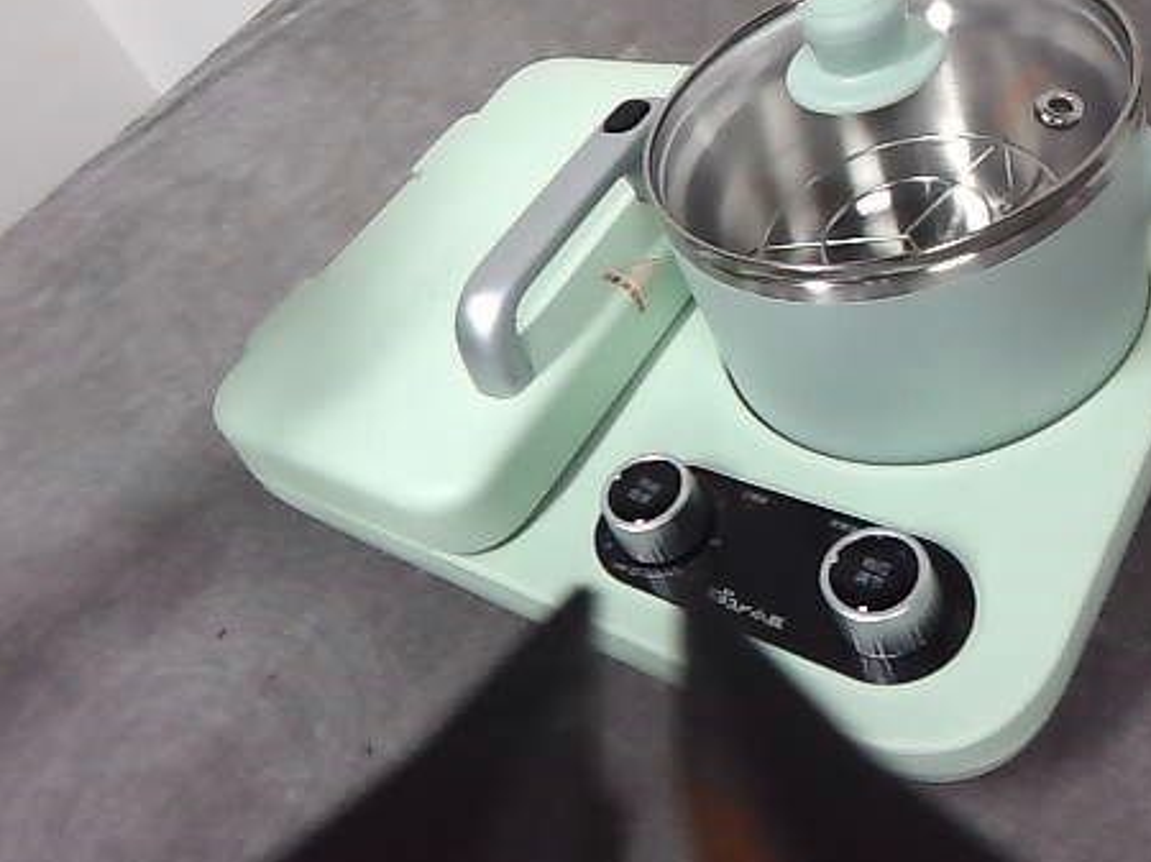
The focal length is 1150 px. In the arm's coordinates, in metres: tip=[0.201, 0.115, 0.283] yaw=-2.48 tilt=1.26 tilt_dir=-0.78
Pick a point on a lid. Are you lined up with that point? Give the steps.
Lid: pixel (899, 118)
Going straight down, the gripper lands: below the picture
Error right in the picture ≈ 0.048 m
Error up in the picture ≈ 0.240 m
Picture right, in the arm's axes = (cos(yaw), sin(yaw)) = (cos(-2.48), sin(-2.48)) = (-0.789, -0.614)
Picture up, in the arm's axes = (-sin(yaw), cos(yaw)) = (0.614, -0.789)
Move = error right · picture right + error up · picture up = 0.048 · (-0.789, -0.614) + 0.240 · (0.614, -0.789) = (0.109, -0.219) m
Target = tip + move = (0.201, 0.115) + (0.109, -0.219) = (0.310, -0.104) m
Length of the move = √(0.109² + (-0.219)²) = 0.245 m
Lined up (within 0.02 m)? 0.245 ≥ 0.02, so no
